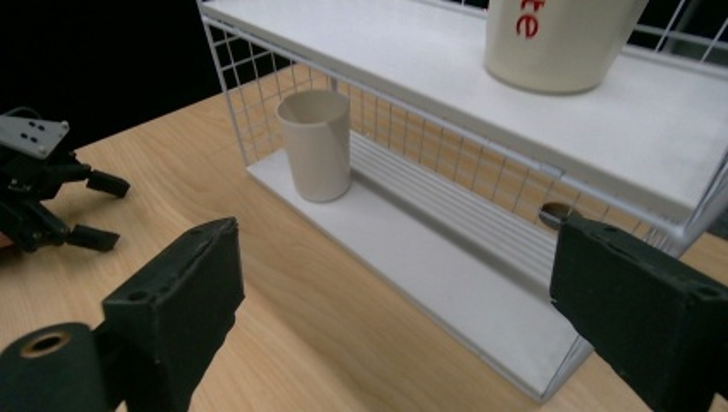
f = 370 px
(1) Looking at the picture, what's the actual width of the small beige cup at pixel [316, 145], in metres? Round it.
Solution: Looks like 0.07 metres.
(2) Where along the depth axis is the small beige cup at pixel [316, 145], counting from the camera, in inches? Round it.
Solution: I'd say 14 inches.
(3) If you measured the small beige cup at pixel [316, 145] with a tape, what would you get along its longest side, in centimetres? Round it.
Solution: 12 centimetres, roughly.
